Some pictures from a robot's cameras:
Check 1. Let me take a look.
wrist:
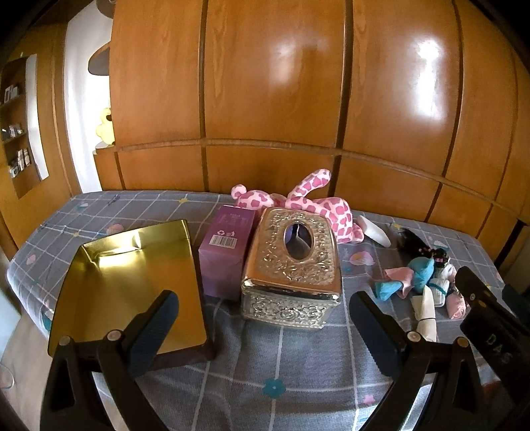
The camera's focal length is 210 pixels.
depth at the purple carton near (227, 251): 25.6 cm
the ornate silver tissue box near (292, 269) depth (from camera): 22.9 cm
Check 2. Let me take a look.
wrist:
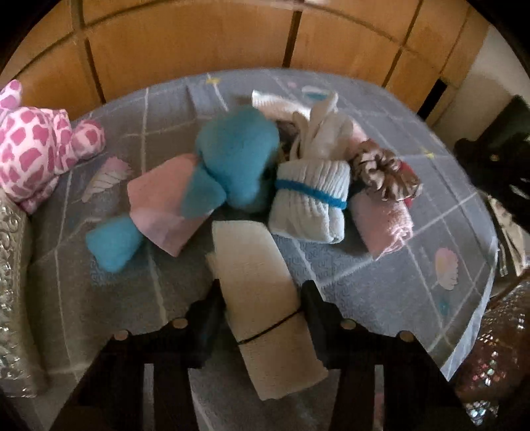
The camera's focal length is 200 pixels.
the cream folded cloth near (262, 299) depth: 10.5 cm
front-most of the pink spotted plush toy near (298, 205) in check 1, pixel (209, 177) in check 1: The pink spotted plush toy near (298, 205) in check 1
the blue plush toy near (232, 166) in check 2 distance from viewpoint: 11.0 cm
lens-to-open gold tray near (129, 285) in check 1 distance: 30.8 cm
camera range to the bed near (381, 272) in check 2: 14.5 cm
